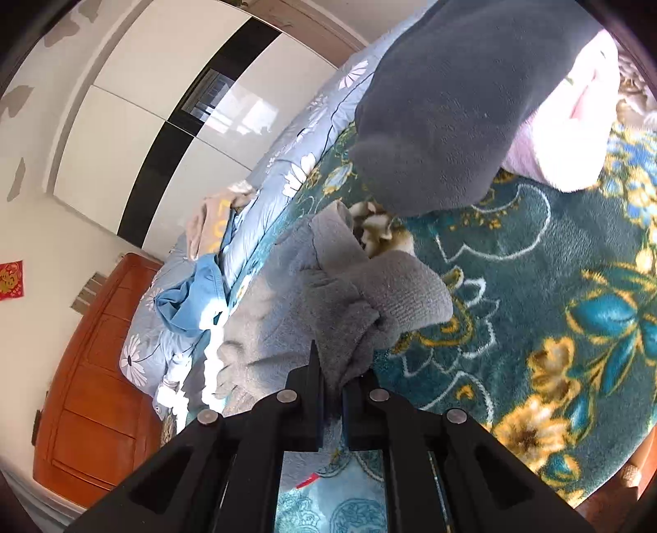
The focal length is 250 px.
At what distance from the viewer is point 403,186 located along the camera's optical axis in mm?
121

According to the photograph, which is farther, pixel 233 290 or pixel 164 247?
pixel 164 247

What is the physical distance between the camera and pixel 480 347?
122mm

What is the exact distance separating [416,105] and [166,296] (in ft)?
2.77

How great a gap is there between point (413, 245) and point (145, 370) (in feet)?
3.53

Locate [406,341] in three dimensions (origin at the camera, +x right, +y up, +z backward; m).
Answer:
(0.054, -0.041, -0.165)

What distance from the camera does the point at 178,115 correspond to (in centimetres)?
128.5

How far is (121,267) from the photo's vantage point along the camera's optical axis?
1.35 metres

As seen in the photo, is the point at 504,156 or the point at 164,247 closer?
the point at 504,156

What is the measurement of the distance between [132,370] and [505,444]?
1194 millimetres

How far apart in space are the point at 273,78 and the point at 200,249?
4.911 feet

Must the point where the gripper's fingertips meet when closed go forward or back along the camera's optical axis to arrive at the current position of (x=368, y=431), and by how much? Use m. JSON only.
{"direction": "back", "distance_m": 0.062}

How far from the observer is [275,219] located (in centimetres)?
58.1

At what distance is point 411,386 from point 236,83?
6.513 feet

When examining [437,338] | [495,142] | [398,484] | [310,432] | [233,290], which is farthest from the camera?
[233,290]

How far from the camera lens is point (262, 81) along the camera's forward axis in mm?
1323

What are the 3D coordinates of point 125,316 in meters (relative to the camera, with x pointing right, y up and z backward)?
(-1.162, -0.200, -1.094)

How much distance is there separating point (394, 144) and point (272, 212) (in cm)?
49.2

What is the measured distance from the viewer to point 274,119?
4.987ft

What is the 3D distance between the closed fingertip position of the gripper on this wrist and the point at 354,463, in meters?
0.10

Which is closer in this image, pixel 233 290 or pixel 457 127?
pixel 457 127

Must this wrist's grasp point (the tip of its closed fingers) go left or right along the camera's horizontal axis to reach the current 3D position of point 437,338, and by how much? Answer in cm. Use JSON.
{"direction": "right", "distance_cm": 6.9}

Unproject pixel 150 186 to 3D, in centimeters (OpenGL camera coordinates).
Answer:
(-138.2, 75.0, -151.0)

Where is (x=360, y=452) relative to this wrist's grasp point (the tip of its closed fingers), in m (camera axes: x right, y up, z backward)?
(0.022, -0.086, -0.020)

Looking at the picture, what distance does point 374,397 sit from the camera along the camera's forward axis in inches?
3.05

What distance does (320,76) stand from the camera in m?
1.39

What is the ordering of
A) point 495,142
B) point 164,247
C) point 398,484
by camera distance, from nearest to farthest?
point 398,484 → point 495,142 → point 164,247
